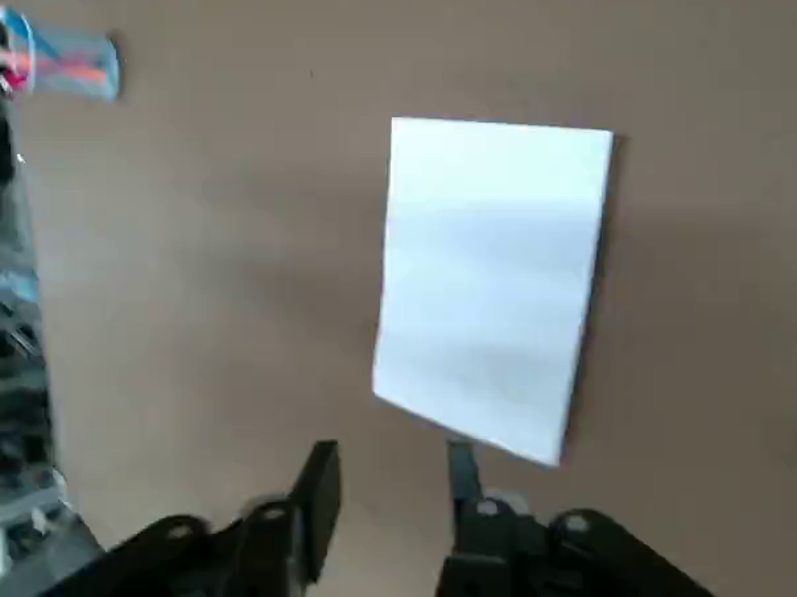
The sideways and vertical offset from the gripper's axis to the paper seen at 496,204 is 0.06 m to the right and 0.08 m up.
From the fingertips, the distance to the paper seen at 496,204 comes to 0.22 m.
